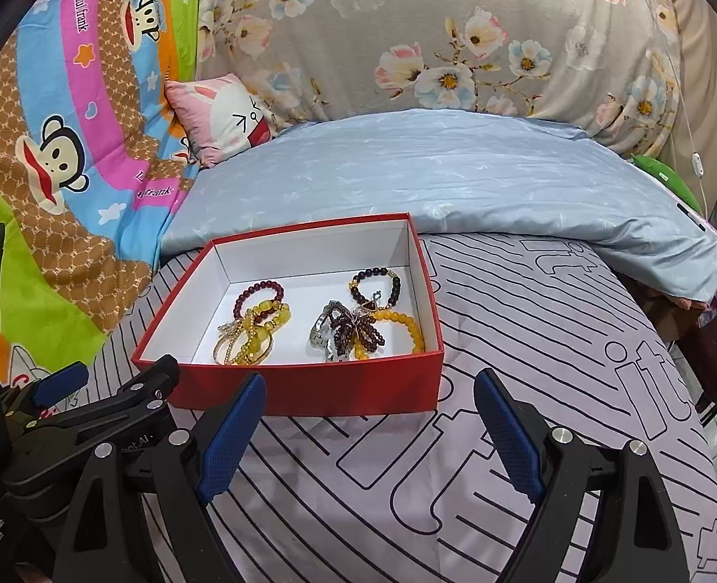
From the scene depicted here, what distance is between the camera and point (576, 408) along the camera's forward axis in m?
0.17

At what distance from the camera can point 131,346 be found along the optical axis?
0.919 ft

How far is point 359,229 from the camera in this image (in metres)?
0.31

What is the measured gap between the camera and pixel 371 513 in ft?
0.48

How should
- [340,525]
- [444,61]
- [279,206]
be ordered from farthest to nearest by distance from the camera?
1. [444,61]
2. [279,206]
3. [340,525]

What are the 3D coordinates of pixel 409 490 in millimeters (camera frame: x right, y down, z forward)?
(30, 123, 154)

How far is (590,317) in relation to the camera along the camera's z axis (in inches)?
9.02

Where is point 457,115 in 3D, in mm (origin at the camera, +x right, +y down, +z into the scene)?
(341, -620, 877)

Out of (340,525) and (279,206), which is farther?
(279,206)

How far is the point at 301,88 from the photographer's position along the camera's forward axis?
0.90 metres

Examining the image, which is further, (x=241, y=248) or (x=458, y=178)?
(x=458, y=178)

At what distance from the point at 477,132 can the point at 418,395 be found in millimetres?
857

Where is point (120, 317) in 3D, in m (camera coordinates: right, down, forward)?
(-0.385, 0.039, 0.370)

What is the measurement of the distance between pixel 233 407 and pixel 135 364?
157 mm

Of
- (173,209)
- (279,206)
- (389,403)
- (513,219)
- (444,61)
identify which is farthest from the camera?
(444,61)

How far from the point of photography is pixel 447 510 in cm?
13.9

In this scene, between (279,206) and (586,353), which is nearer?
(586,353)

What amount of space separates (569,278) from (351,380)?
0.27m

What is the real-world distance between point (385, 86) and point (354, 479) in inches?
44.14

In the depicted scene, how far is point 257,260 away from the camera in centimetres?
33.1

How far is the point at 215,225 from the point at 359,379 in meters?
0.36

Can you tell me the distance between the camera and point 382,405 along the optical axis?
0.619 feet

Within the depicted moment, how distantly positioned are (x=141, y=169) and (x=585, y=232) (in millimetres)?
857
